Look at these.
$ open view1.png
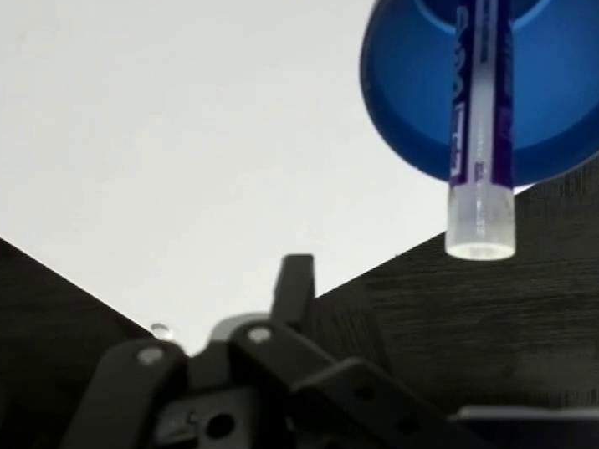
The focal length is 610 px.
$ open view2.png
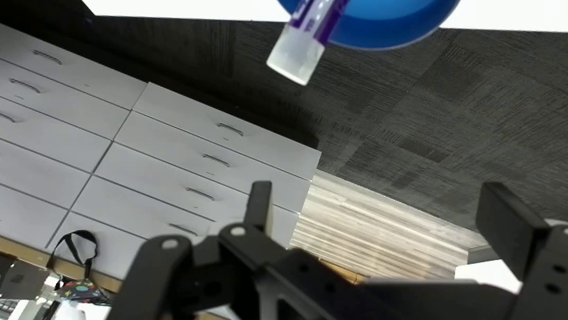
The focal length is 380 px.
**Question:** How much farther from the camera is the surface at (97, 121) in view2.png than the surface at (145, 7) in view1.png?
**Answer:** 1374 millimeters

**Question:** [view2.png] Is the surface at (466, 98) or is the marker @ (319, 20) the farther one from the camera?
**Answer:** the surface at (466, 98)

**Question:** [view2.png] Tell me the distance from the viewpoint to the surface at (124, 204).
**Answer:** 1525 millimeters

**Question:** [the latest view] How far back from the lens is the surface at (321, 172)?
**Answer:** 2167 millimeters

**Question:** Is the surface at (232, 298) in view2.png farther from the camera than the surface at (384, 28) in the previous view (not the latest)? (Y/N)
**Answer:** N

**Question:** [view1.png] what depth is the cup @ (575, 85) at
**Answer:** 177 millimeters

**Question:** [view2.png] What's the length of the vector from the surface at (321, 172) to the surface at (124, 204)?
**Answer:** 1055 millimeters

